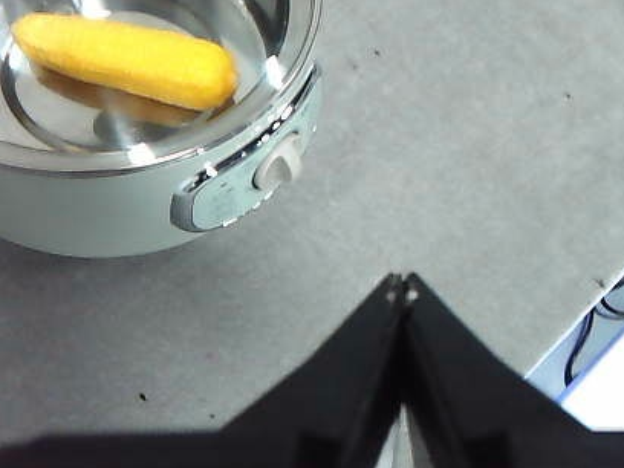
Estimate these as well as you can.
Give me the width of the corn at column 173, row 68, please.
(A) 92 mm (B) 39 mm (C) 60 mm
(B) 39 mm
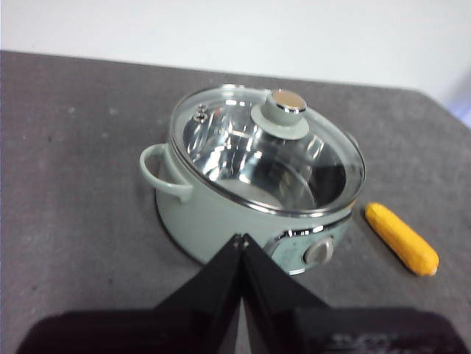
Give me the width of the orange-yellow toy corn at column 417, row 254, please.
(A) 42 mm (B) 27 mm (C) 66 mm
(A) 42 mm
